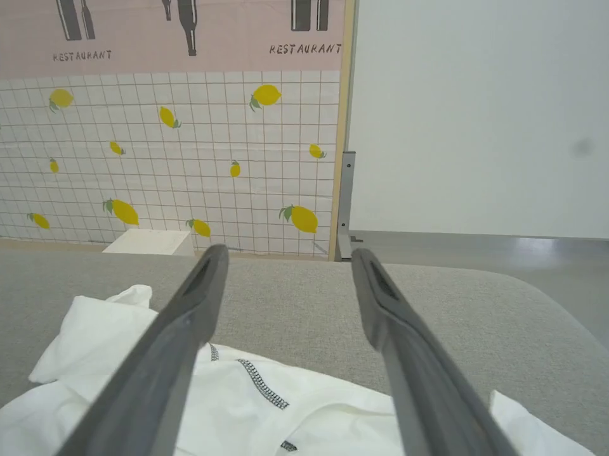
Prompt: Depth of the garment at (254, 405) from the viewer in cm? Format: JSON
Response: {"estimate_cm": 24.0}

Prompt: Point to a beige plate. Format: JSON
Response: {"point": null}

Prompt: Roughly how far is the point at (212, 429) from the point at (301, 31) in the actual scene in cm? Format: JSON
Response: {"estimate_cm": 81.2}

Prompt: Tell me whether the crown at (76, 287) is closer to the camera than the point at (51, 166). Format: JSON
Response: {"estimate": null}

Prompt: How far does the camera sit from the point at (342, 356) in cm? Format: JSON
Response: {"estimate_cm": 31.2}

